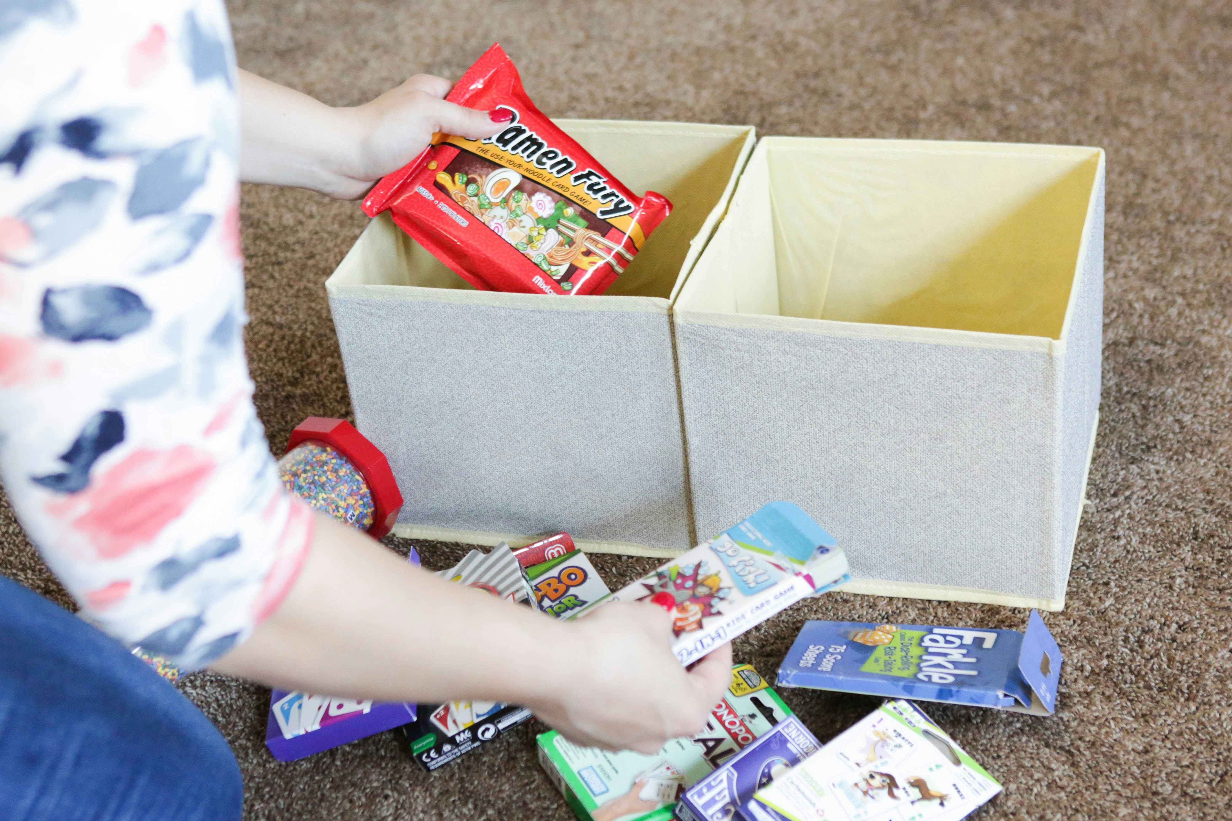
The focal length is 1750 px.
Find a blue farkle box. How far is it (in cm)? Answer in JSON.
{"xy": [929, 662], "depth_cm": 111.0}
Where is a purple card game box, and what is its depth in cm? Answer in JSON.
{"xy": [327, 719], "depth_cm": 110.8}
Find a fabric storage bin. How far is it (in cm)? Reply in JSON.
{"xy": [903, 358], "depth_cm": 110.1}
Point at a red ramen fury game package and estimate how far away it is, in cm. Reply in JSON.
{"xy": [516, 198], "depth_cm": 124.9}
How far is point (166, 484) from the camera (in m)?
0.731
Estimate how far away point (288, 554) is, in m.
0.766
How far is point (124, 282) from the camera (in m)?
0.717
